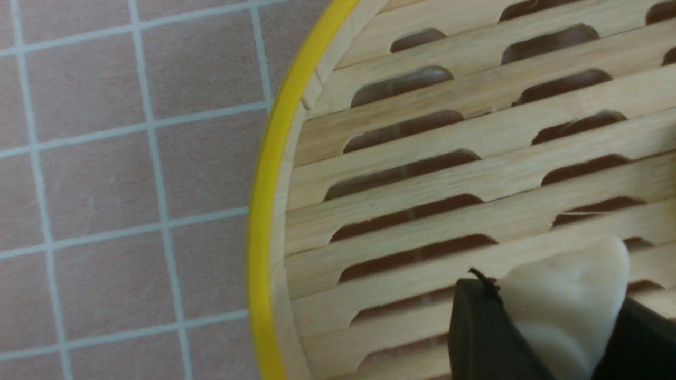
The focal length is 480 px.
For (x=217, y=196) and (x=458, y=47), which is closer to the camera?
(x=458, y=47)

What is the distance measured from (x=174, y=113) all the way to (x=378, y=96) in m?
0.085

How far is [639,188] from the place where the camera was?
16.2 cm

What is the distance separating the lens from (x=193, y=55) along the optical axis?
0.194 m

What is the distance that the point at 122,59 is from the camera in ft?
0.639

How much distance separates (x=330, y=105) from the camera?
16.6 cm

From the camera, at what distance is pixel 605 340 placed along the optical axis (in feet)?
0.327

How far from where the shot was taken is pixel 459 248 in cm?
16.3

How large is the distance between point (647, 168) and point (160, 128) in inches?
7.08

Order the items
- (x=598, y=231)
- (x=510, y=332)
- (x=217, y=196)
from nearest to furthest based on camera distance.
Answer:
(x=510, y=332), (x=598, y=231), (x=217, y=196)

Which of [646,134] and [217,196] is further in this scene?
[217,196]

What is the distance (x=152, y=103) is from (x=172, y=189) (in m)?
0.036

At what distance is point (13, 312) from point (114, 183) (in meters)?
0.065

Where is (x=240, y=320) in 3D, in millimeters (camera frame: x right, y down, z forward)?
(-40, 49, 188)

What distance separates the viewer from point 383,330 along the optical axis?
0.532 feet

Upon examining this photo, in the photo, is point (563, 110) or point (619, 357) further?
point (563, 110)

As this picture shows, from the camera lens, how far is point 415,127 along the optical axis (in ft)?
0.545

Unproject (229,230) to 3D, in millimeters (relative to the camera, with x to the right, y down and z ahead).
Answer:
(-45, 14, 191)

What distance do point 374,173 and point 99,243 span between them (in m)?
0.114

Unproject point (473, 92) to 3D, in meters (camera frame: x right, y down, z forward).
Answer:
(0.046, -0.036, 0.166)

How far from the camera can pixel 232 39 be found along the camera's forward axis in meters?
0.194

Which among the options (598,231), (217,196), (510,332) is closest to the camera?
(510,332)

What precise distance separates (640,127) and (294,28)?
0.434 ft
